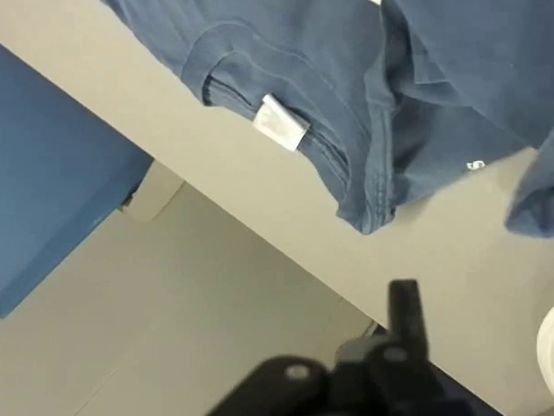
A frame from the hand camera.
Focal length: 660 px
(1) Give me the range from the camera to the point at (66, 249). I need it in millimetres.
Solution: 952mm or so.
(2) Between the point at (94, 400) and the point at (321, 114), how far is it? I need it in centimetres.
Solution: The distance is about 147.7cm.
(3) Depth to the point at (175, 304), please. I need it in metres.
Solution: It's 1.842m away.
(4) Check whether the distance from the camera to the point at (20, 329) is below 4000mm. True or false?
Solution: True
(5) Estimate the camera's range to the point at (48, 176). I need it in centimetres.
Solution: Roughly 94.3cm.
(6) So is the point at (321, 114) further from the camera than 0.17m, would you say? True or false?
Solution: True
